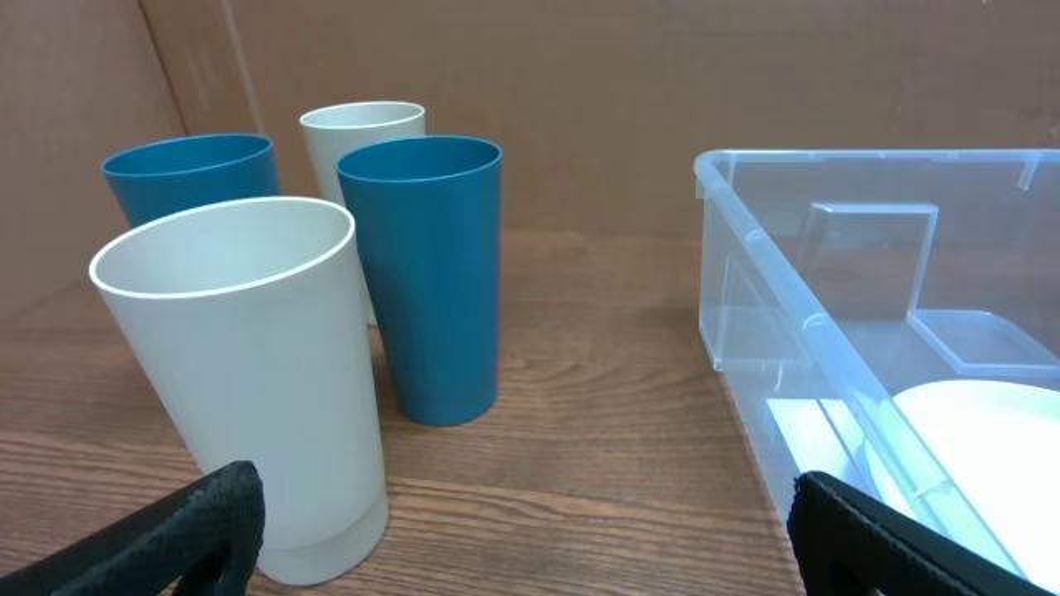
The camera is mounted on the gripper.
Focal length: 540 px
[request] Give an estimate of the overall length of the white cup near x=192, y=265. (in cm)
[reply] I make the white cup near x=192, y=265 about 17.5 centimeters.
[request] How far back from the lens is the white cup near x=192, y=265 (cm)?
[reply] Its depth is about 23.0 centimeters.
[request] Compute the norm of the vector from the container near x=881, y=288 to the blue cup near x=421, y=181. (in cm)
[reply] It's about 37.1 centimeters.
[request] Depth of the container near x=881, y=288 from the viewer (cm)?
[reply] Its depth is about 42.1 centimeters.
